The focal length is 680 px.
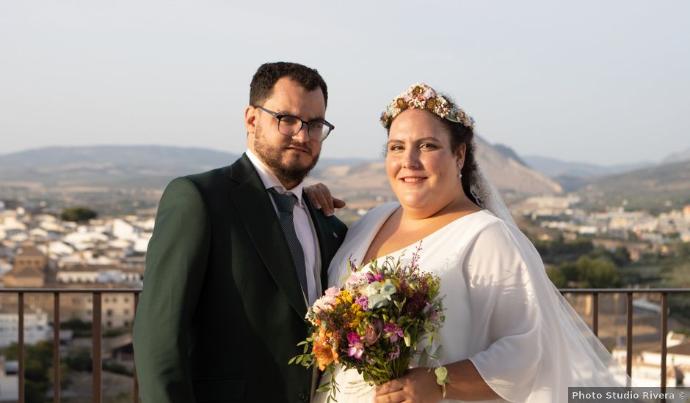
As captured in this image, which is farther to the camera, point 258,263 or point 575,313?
point 575,313

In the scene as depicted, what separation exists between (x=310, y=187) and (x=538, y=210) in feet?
198

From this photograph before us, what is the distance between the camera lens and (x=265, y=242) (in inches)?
94.9

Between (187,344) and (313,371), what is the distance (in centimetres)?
48

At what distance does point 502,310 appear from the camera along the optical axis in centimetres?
240

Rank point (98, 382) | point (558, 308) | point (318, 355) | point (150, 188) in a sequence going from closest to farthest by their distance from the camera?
point (318, 355) < point (558, 308) < point (98, 382) < point (150, 188)

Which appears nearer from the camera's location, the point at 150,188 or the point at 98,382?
the point at 98,382

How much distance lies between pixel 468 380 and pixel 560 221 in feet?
184

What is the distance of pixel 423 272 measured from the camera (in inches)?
92.4

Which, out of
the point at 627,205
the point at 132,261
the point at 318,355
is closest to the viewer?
the point at 318,355

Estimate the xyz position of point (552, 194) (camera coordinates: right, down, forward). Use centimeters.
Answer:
(2265, -76, 7381)

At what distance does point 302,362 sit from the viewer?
2352mm

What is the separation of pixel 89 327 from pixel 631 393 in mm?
50996

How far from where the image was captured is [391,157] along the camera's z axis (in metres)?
2.67

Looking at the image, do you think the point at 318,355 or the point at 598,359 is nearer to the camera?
the point at 318,355

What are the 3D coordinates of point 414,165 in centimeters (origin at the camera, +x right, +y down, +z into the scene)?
(27, -14, 261)

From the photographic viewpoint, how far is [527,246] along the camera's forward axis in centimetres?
246

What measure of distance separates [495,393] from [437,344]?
0.93 ft

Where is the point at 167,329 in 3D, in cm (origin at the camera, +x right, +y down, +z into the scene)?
(-59, 42, 223)

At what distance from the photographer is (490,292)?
240 cm

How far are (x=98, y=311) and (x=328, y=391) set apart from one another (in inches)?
83.8

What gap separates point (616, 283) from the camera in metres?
42.3

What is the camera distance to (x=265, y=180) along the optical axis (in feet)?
8.50
